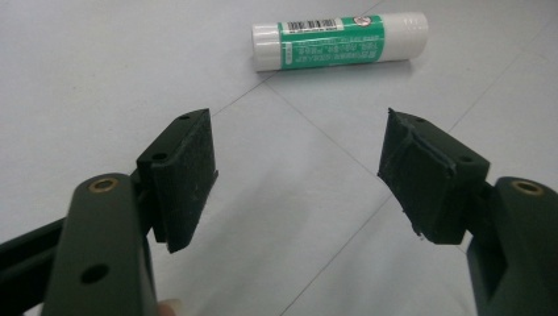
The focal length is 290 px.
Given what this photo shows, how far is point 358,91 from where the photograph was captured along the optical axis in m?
0.16

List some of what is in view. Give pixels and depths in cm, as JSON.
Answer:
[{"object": "green-and-white glue stick", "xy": [338, 40], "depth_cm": 15.1}]

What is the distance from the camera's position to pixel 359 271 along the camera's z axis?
4.65 inches

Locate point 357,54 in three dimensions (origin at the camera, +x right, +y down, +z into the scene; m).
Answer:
(0.043, -0.057, 0.157)

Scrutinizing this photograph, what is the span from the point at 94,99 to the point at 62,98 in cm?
1.7

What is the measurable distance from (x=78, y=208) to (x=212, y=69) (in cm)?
12.2

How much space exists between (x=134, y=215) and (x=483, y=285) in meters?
0.08

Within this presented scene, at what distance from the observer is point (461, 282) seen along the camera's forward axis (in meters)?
0.12

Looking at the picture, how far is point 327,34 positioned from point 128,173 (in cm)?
12.2

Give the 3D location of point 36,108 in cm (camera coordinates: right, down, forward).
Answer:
(-13.0, -2.7, 15.2)

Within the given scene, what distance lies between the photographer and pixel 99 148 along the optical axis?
0.14 meters

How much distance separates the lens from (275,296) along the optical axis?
0.370ft

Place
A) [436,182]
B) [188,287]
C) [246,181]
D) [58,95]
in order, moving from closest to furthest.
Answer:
[436,182]
[188,287]
[246,181]
[58,95]

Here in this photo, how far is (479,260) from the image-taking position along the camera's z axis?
2.54 inches

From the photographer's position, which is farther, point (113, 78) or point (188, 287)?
point (113, 78)

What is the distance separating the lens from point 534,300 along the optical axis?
4.7cm

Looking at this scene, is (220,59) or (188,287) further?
(220,59)

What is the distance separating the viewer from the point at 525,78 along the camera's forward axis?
0.559 feet
